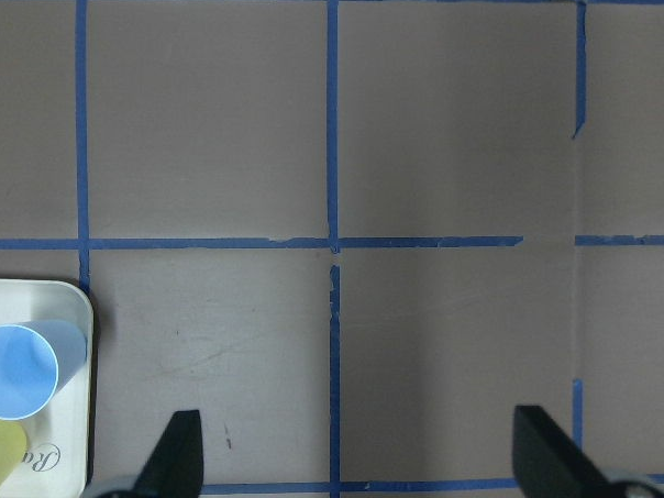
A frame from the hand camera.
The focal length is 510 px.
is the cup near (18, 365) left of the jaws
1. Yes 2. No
1
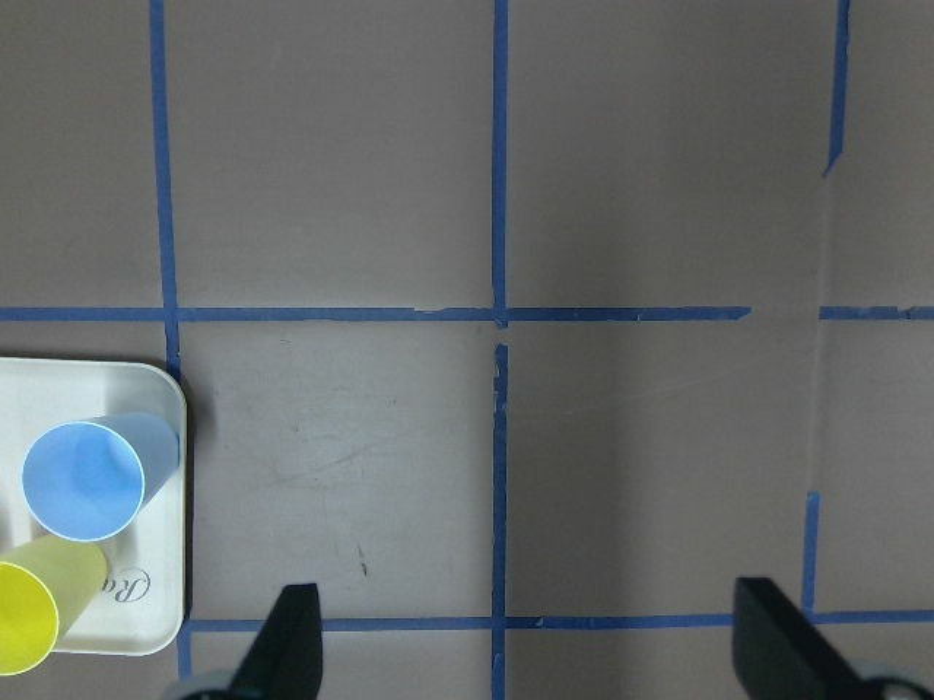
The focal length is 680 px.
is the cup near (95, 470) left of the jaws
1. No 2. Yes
2
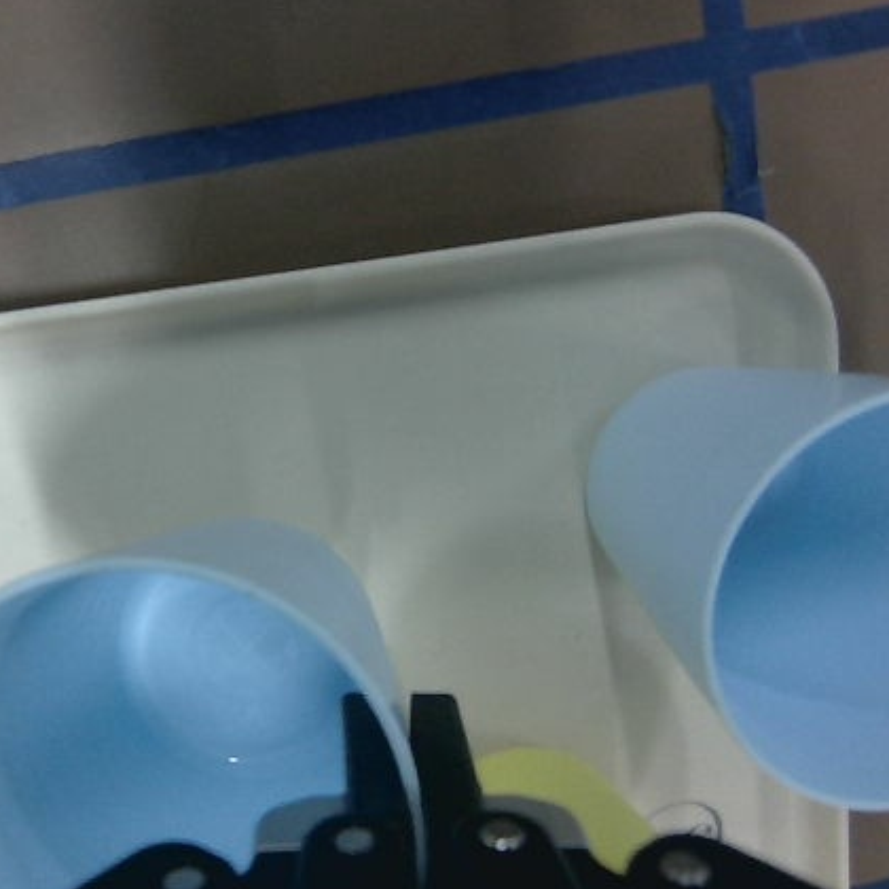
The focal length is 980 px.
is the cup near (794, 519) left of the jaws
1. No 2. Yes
1
